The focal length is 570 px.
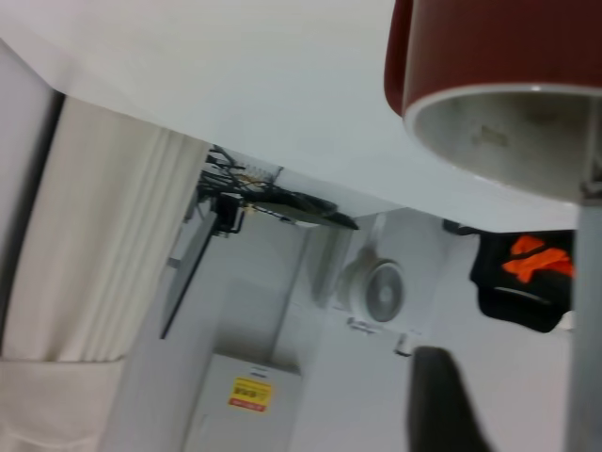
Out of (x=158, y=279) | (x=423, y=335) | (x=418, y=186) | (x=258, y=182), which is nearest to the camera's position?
(x=418, y=186)

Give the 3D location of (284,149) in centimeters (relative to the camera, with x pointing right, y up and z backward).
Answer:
(-1.3, 9.4, -65.0)

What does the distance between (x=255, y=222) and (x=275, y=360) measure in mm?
846

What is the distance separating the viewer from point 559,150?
0.495ft

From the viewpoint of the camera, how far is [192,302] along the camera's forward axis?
342.4 cm

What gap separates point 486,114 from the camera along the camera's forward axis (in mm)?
144

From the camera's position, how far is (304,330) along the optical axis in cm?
348.7

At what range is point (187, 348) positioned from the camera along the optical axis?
343.4 cm

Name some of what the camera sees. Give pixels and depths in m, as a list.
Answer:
- cup [498, 56]: 0.094 m

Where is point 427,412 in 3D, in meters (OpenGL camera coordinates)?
(0.022, -0.030, -0.094)

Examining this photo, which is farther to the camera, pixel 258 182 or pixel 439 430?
pixel 258 182

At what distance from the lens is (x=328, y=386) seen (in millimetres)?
3516

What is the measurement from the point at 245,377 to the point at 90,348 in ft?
9.137

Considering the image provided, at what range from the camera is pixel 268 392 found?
11.432ft

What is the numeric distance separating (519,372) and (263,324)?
145.8cm

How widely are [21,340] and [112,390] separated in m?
0.158

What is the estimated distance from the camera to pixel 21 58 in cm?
61.0

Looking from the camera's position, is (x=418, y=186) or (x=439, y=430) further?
(x=418, y=186)
